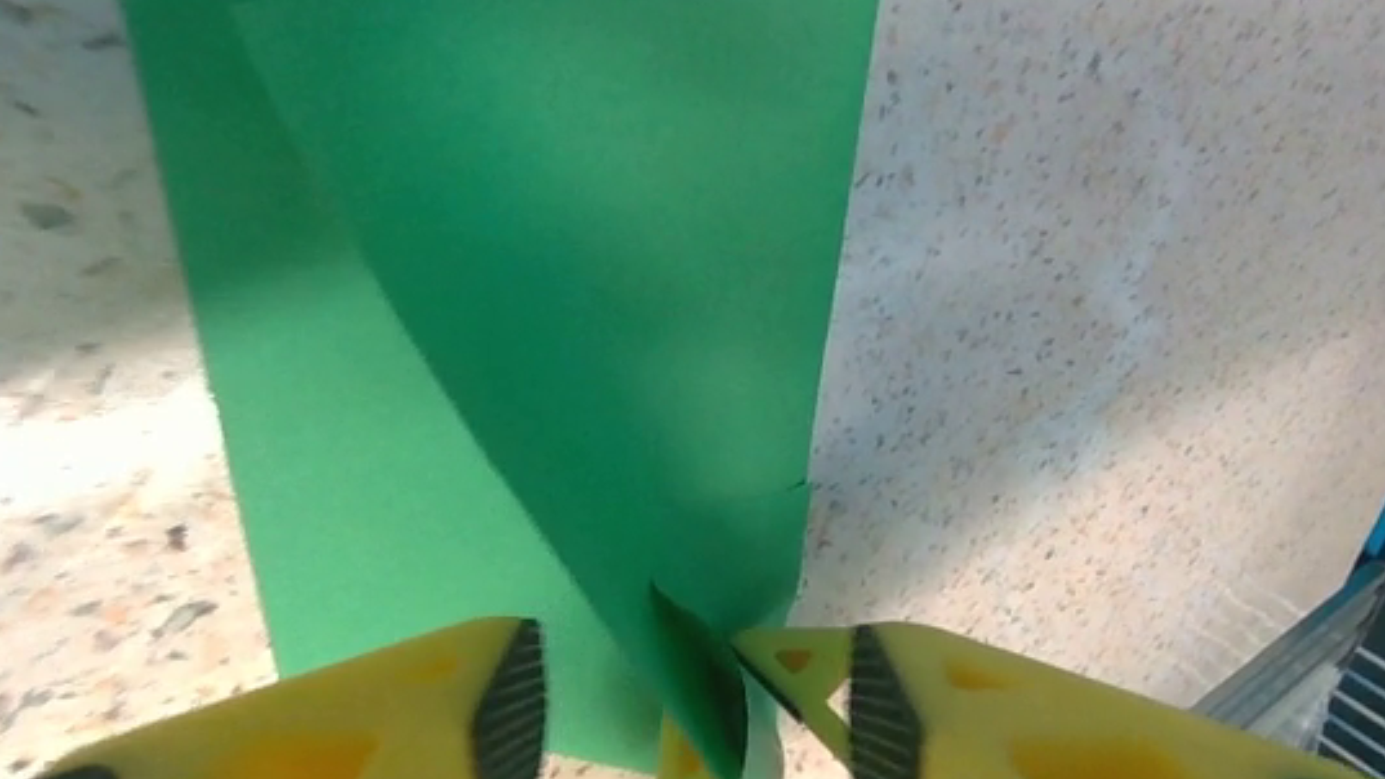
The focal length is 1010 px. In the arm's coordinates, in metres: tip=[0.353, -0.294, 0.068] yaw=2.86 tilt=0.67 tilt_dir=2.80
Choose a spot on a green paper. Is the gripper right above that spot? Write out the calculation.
Green paper: at (509, 199)
Going straight down, the gripper lands at: (441, 400)
Offset right in the image ≈ 0.013 m
Offset up in the image ≈ 0.024 m
Image right, in the arm's axes = (cos(yaw), sin(yaw)) = (cos(2.86), sin(2.86)) = (-0.961, 0.278)
Image up, in the arm's axes = (-sin(yaw), cos(yaw)) = (-0.278, -0.961)
Move = offset right × image right + offset up × image up = 0.013 × (-0.961, 0.278) + 0.024 × (-0.278, -0.961) = (-0.019, -0.019) m
Goal = tip + move = (0.353, -0.294) + (-0.019, -0.019) = (0.334, -0.313) m
Distance to move = √((-0.019)² + (-0.019)²) = 0.027 m
Lined up (within 0.02 m)? 0.027 ≥ 0.02, so no
